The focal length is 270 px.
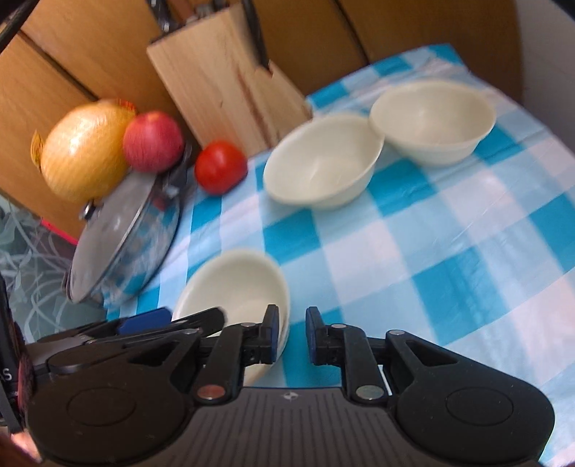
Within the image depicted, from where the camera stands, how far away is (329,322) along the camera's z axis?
191 millimetres

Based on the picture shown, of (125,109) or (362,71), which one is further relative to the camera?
(362,71)

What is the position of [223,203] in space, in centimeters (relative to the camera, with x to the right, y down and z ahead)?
(-8.3, -4.0, 34.7)

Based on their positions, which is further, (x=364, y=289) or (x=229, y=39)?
(x=229, y=39)

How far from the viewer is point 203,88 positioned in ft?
0.929

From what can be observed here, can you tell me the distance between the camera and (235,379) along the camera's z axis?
0.199 feet

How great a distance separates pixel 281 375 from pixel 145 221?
23.3 centimetres

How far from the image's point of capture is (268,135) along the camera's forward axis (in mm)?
342

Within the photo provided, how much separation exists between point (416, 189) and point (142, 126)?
1.004 feet

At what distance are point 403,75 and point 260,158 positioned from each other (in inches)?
9.62

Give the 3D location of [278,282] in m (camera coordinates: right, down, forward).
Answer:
(-0.006, 0.031, 0.173)

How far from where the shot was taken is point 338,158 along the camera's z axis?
26.9cm

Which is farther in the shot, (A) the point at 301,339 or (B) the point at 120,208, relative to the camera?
(B) the point at 120,208

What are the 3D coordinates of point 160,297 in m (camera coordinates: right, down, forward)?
(-0.163, 0.081, 0.314)

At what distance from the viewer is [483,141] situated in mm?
200

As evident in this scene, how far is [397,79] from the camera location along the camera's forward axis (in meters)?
0.317

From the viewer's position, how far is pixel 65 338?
0.152 meters

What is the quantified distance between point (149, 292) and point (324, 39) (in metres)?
0.444

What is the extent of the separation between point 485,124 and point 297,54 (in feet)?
0.939

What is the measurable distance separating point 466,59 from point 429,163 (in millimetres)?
351

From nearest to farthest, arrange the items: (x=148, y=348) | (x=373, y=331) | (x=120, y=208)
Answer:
(x=148, y=348) → (x=373, y=331) → (x=120, y=208)

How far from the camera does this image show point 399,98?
22.9 cm

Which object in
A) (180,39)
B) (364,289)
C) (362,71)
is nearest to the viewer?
(364,289)
